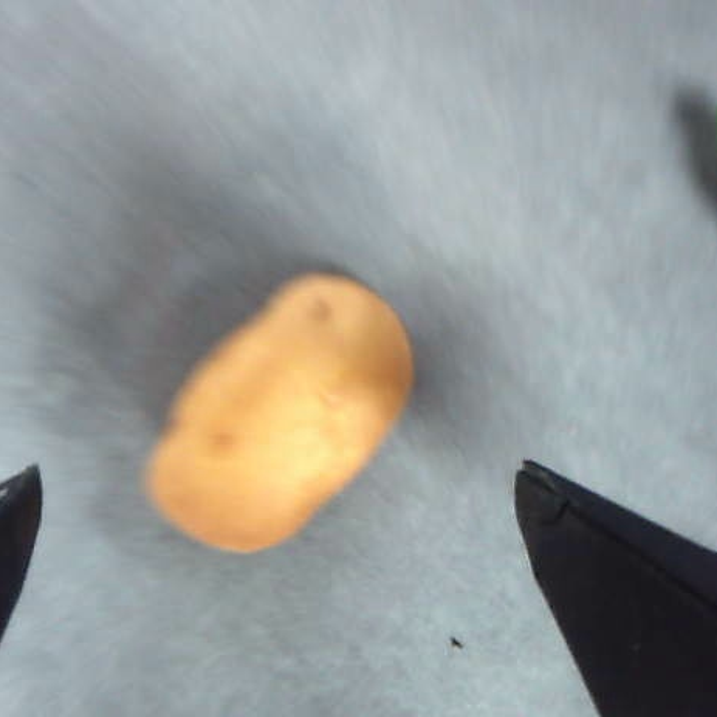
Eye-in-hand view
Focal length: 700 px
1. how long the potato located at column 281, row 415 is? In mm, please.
around 100 millimetres
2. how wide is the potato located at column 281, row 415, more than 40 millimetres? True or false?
true
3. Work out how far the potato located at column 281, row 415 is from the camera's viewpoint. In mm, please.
Looks like 208 millimetres.
